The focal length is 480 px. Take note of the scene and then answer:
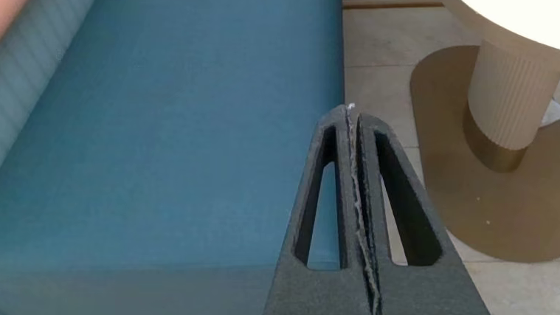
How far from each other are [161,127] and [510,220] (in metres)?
0.814

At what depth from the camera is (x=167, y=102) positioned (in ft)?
2.487

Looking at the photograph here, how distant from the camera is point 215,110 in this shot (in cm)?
73.6

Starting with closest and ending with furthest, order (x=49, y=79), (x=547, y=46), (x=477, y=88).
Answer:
1. (x=547, y=46)
2. (x=49, y=79)
3. (x=477, y=88)

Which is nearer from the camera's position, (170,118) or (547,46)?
(547,46)

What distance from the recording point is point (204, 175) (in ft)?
2.164

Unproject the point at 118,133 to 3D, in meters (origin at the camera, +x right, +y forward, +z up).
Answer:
(-0.240, 0.726, 0.037)

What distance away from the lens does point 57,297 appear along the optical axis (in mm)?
661

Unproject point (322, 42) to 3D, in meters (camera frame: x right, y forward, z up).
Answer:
(0.071, 0.815, 0.197)

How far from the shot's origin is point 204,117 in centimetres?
73.0

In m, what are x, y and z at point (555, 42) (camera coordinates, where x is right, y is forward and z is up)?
(0.209, 0.352, 0.088)

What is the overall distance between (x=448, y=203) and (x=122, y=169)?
0.773 m

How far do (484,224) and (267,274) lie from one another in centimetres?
69.1

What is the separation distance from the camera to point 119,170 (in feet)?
2.233

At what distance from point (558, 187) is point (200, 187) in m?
0.907

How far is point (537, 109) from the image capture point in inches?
39.91

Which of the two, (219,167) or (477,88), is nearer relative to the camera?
(219,167)

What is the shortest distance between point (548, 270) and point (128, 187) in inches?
34.89

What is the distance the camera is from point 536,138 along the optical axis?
1216 millimetres

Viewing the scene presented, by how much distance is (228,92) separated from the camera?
758 millimetres

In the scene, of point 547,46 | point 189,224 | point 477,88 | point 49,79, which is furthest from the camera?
point 477,88

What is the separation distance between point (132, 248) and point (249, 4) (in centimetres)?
52.6

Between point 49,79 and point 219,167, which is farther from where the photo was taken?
point 49,79
